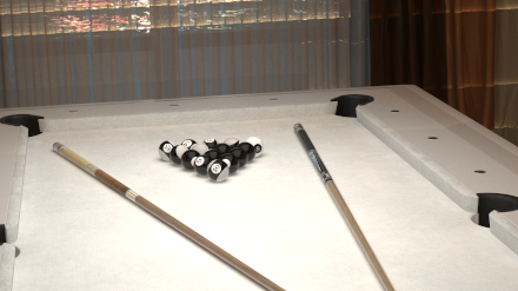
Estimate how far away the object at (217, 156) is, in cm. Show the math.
Edges: (159, 152), (262, 150)
Physical size ≈ 28.0 cm
Size in the image = √((262 - 159)² + (152 - 150)²) = 103 px
Focal length ≈ 1040 px
Distance from the camera = focal length × physical size / size in the image = 1040 × 28.0 / 103 = 282.7 cm
